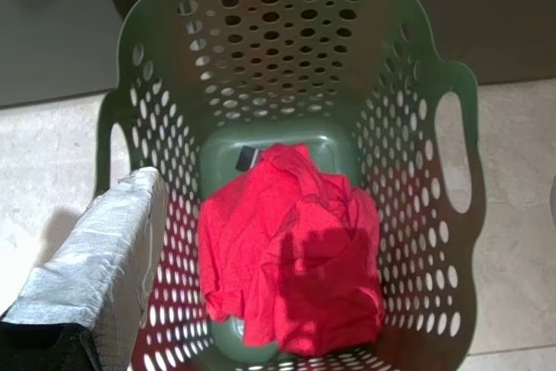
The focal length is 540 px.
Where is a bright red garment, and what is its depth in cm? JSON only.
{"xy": [291, 248], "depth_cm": 62.3}
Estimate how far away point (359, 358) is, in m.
0.606
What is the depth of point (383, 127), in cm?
60.5
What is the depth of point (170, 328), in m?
0.509
